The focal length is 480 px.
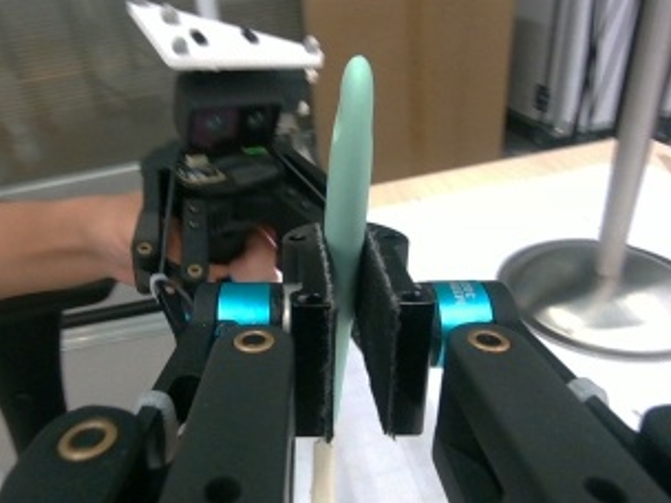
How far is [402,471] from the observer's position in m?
0.273

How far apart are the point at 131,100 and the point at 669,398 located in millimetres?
2352

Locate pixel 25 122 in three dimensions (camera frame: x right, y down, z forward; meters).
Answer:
(-1.454, -0.606, 2.108)

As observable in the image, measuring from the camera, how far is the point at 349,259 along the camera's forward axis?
0.326 ft

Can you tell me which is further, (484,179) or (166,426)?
(484,179)

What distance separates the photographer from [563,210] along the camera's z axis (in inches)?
19.78

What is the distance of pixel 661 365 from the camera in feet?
1.065

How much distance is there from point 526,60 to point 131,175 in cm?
192.5

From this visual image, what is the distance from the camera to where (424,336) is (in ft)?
0.267

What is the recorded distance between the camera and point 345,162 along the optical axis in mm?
90

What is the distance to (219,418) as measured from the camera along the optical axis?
0.053 meters

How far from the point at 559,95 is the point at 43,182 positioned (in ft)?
7.849

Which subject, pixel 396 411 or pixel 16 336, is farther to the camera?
pixel 16 336

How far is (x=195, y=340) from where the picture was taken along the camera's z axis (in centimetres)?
7.7

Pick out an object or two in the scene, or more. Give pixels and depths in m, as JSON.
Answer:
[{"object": "green blade", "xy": [347, 190], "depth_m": 0.092}]

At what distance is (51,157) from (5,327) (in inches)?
86.57

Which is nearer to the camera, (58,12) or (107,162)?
(58,12)

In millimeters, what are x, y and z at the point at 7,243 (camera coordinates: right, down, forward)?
(-218, -5, 298)
